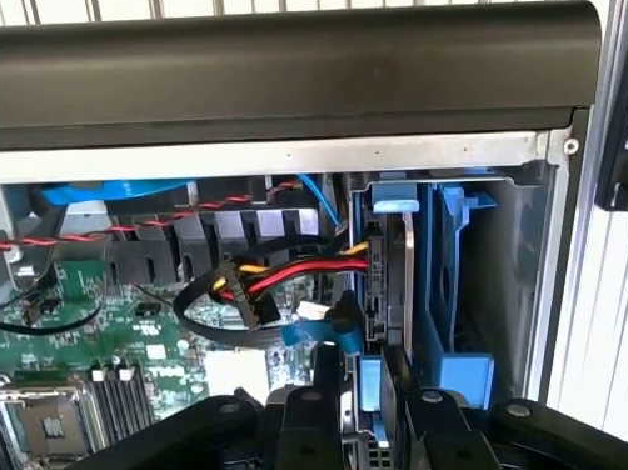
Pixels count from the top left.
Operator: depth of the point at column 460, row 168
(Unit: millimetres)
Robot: 167
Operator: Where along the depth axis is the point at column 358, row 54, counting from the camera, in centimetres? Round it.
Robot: 15
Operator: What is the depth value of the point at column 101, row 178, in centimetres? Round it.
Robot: 16
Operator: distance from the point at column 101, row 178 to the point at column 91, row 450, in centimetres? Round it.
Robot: 33
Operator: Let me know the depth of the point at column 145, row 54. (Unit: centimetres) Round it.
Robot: 15
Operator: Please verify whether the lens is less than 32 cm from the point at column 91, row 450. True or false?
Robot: False
